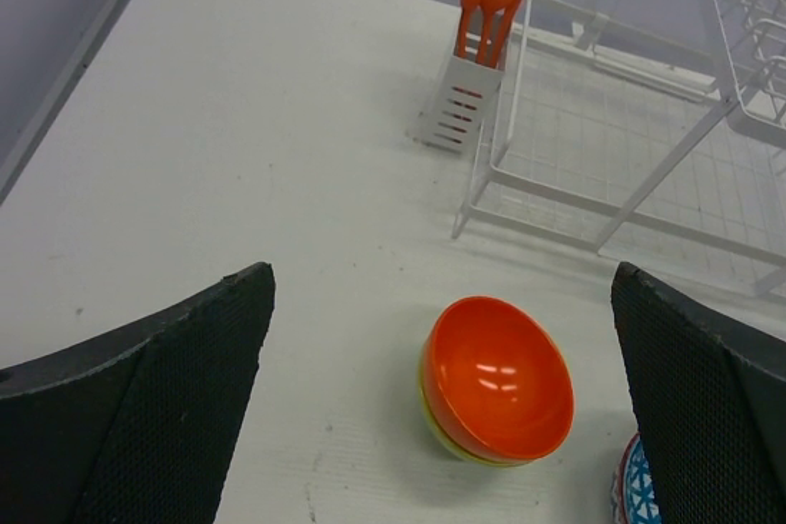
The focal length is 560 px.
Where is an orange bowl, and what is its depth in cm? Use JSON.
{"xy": [497, 388], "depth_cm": 39.8}
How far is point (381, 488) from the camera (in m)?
0.374
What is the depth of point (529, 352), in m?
0.408
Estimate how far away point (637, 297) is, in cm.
12.6
